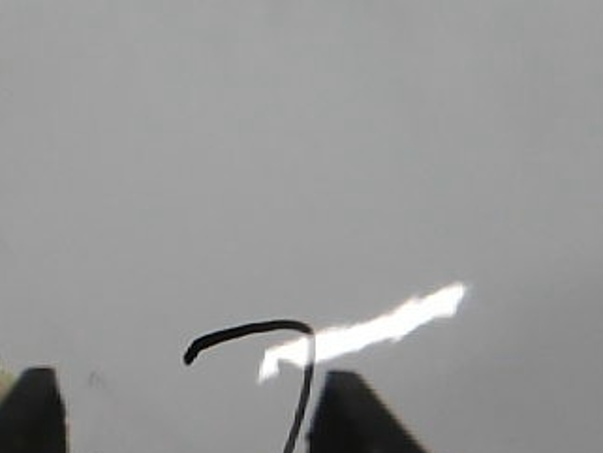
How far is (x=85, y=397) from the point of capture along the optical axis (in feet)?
0.941

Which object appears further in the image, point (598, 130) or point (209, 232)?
point (598, 130)

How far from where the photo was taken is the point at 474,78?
0.417 m

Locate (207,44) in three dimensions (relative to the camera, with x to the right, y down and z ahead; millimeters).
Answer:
(-34, -66, 332)

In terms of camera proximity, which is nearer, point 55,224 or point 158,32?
point 55,224

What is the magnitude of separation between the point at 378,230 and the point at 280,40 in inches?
3.29

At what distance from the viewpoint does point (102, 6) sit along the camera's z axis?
0.307 meters

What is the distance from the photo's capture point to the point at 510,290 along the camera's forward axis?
1.350 ft

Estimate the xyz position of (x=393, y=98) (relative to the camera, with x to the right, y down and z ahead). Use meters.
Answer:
(0.038, -0.053, 0.385)

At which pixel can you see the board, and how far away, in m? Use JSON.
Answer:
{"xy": [342, 136], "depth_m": 0.366}

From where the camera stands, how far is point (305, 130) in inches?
13.97

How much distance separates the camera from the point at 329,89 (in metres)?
0.365

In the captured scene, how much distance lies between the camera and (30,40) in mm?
290

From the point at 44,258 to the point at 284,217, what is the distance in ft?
0.314

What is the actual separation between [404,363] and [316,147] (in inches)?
3.55

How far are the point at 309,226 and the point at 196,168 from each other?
0.052m

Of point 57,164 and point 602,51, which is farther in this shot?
point 602,51

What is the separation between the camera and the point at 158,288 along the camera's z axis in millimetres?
307
